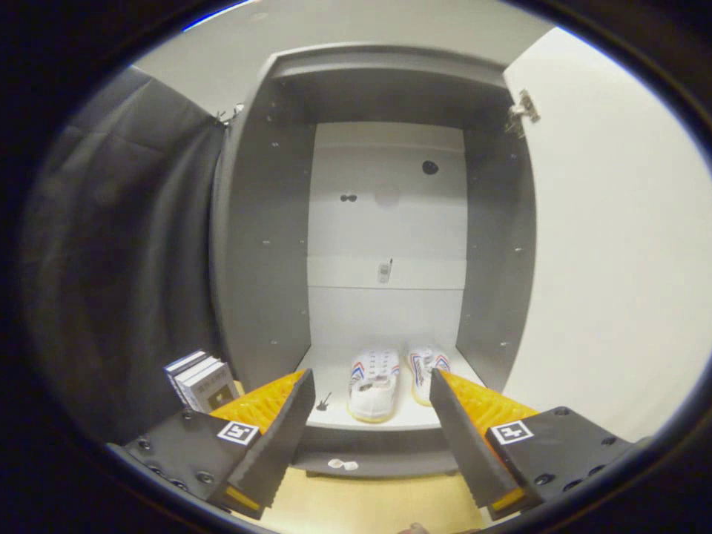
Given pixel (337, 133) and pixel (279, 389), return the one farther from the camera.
Pixel (337, 133) is more distant.
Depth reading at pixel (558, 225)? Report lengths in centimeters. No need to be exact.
That's 20cm.
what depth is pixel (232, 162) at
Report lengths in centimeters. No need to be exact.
It's roughly 25cm from the lens.
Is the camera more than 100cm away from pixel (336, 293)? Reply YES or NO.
NO
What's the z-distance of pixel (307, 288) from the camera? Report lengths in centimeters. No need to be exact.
55cm.
